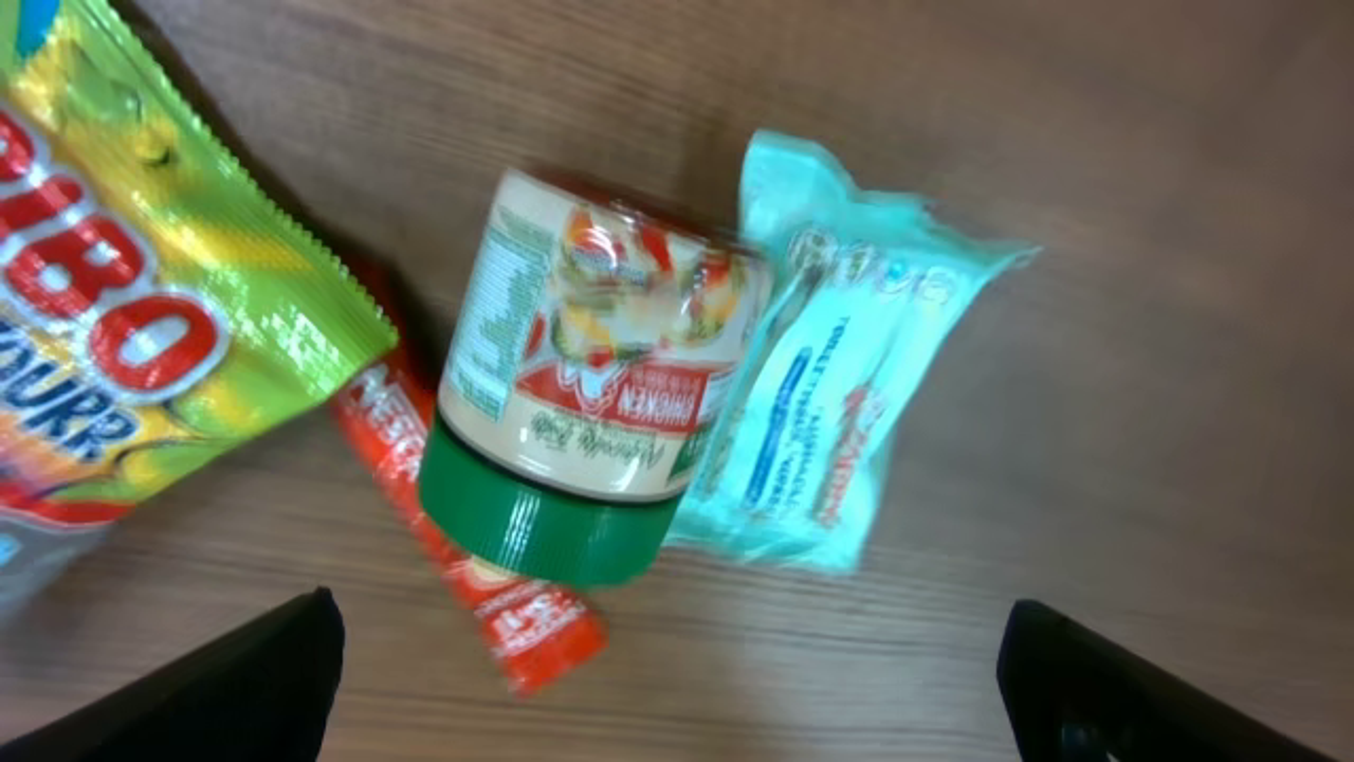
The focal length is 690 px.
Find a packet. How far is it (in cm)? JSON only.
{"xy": [885, 274], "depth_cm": 18.4}
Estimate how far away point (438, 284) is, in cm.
19.2
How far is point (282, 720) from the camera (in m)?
0.082
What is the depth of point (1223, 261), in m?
0.243
